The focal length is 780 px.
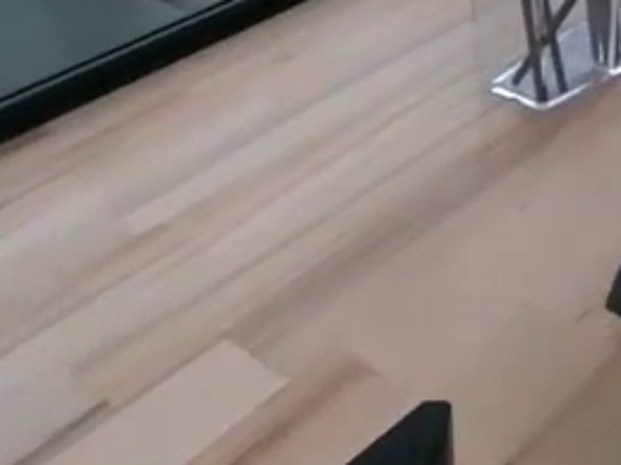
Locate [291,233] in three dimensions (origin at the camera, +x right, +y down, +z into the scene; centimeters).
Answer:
(-0.8, 0.1, 39.3)

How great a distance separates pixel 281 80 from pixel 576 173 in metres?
0.22

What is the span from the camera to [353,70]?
0.52m

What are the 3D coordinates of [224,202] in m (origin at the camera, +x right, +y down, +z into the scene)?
(-0.042, -0.015, 0.425)

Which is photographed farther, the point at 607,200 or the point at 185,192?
the point at 185,192

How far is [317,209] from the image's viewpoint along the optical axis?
403mm

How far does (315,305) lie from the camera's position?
1.138ft

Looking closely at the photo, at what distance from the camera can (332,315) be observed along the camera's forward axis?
13.39 inches

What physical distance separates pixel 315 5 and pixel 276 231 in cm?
27.9

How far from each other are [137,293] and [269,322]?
0.228ft

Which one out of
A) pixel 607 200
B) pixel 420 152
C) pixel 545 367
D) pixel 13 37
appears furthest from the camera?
pixel 13 37

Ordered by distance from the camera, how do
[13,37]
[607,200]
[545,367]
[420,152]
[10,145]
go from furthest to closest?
[13,37]
[10,145]
[420,152]
[607,200]
[545,367]

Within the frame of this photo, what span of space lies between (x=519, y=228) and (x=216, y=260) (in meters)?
0.14

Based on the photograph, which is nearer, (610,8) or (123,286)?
(123,286)

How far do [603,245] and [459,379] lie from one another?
10.1 centimetres

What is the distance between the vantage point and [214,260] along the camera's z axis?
387mm

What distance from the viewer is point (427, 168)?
41.4cm

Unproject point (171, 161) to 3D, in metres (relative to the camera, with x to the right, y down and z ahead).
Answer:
(-0.074, -0.039, 0.470)

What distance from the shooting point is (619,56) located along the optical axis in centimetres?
45.7

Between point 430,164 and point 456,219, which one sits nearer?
point 456,219

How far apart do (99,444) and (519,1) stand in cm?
30.8

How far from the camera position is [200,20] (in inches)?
23.38

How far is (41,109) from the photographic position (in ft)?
1.76
